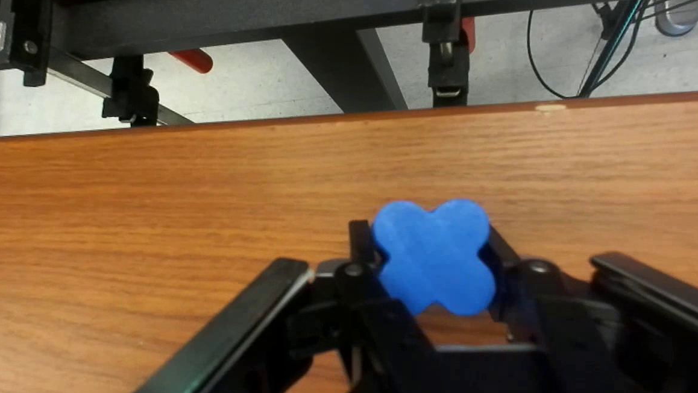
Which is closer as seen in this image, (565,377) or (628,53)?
(565,377)

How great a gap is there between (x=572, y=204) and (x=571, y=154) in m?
0.021

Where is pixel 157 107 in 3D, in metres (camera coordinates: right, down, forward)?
(-0.172, -0.080, 0.397)

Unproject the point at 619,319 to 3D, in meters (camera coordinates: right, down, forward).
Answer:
(0.069, 0.032, 0.114)

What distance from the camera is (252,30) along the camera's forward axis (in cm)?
28.9

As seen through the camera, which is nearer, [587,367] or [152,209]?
[587,367]

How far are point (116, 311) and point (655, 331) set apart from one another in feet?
0.768

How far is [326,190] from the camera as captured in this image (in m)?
0.216

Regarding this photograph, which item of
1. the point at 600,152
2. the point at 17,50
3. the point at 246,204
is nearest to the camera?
the point at 600,152

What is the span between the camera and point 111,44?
0.317 metres

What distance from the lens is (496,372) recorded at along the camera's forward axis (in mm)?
89

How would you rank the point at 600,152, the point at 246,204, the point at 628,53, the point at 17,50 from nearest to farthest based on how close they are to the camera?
the point at 600,152 → the point at 246,204 → the point at 17,50 → the point at 628,53

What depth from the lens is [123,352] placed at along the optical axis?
0.742 ft

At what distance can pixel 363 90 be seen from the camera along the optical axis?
59.3cm

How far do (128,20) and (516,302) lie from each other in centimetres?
31.8

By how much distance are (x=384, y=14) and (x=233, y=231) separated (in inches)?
6.11

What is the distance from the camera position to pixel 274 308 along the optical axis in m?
0.106

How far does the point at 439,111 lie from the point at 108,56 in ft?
0.854

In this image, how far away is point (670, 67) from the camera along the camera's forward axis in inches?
34.08

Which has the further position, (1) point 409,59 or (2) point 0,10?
(1) point 409,59

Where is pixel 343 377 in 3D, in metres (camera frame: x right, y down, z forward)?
(-0.002, 0.082, 0.199)

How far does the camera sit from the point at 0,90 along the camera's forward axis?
1384mm

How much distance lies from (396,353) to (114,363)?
200 millimetres
